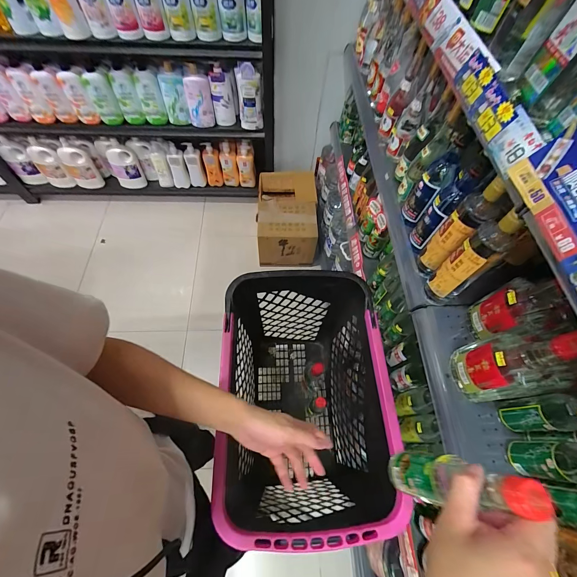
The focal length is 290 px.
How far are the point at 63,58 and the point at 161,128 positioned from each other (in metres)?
0.37

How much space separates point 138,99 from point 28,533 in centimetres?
143.4

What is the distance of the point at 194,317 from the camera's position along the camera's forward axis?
148.3 centimetres

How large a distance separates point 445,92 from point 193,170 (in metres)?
1.25

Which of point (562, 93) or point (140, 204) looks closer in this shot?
point (562, 93)

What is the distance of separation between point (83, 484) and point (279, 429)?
228 millimetres

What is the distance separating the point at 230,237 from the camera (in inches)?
69.15

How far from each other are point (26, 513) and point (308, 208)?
4.412 ft

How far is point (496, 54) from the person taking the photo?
44.0 centimetres

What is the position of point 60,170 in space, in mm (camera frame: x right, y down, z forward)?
(-1141, -588, 1435)

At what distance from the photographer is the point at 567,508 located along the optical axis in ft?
1.39

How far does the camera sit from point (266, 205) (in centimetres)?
142.2

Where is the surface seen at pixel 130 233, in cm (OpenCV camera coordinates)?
(-101.8, -35.2, 185.2)

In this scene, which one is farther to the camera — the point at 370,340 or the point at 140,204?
the point at 140,204

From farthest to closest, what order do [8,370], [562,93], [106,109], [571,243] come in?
1. [106,109]
2. [562,93]
3. [571,243]
4. [8,370]

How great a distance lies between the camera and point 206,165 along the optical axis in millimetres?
1493

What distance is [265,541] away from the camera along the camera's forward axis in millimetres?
497

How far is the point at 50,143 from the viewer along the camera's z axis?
131.4 centimetres

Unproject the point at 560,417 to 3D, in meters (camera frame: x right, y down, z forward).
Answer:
(0.415, 0.197, 0.438)

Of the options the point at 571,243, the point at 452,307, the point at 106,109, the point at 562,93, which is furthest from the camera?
the point at 106,109

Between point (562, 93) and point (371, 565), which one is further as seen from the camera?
point (371, 565)

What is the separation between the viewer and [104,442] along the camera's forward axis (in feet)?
0.88

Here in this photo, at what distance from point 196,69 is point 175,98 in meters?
0.15
